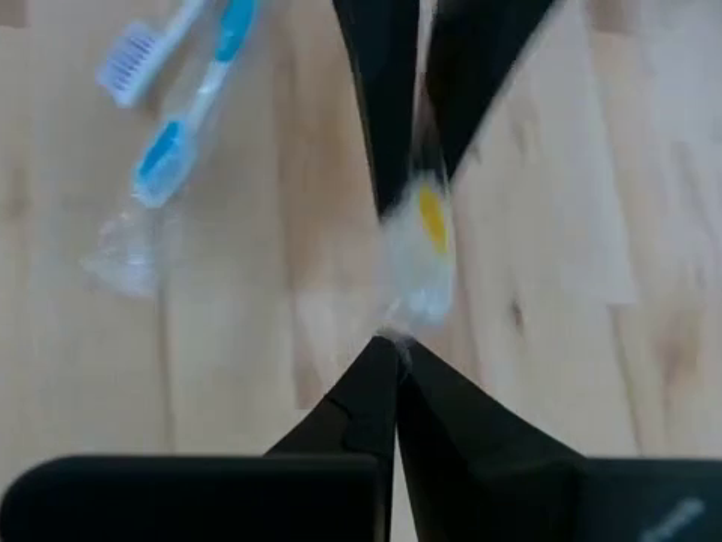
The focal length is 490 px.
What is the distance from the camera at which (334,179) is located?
20.1 cm

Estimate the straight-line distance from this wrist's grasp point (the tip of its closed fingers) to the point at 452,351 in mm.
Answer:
101

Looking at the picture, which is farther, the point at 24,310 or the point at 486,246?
the point at 486,246

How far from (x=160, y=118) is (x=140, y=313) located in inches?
2.92

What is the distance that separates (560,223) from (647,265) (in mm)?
56

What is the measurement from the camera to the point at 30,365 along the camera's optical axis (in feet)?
0.504

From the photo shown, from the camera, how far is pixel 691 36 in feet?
0.970

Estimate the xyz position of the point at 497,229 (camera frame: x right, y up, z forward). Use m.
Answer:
(0.062, 0.019, 0.224)

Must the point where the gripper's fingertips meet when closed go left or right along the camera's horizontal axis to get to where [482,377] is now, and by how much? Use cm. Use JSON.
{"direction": "right", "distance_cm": 4.4}

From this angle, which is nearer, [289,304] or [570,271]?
[289,304]

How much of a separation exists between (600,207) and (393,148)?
0.580ft

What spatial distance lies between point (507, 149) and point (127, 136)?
166mm

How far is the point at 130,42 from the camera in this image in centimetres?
17.4

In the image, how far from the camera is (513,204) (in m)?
0.229

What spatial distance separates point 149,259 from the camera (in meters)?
0.172

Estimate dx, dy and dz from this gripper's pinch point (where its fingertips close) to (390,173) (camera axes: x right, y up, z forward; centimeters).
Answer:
(-0.1, 4.1, 0.5)

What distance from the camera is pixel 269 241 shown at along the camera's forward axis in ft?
0.615

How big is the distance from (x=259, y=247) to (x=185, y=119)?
2.23 inches

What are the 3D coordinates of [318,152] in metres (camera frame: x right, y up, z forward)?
(-0.018, 0.049, 0.201)

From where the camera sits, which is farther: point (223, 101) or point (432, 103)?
point (223, 101)

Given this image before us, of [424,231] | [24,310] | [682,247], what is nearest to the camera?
[424,231]

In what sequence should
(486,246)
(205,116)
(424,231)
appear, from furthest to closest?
(486,246)
(205,116)
(424,231)

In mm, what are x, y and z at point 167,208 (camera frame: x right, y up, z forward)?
(-71, 23, 177)

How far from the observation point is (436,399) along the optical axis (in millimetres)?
74

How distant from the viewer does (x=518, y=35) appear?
0.333 feet

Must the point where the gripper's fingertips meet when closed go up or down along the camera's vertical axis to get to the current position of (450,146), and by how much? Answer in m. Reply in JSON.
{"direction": "up", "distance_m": 0.047}

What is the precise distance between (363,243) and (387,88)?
10.0 cm
